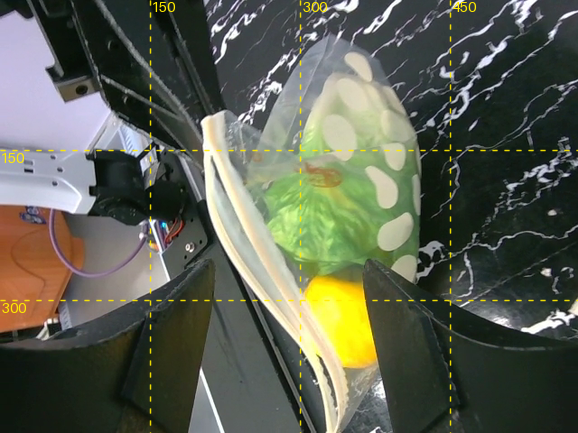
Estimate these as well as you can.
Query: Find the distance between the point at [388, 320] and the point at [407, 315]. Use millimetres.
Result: 18mm.
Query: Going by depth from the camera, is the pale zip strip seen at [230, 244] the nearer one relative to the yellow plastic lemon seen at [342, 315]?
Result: Yes.
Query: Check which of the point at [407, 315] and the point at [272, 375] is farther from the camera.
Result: The point at [272, 375].
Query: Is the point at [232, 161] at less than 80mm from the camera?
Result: No.
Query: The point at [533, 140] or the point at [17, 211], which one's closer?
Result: The point at [533, 140].
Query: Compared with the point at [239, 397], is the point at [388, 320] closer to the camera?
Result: Yes.
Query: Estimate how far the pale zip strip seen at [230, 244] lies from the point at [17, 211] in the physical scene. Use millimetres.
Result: 722mm.
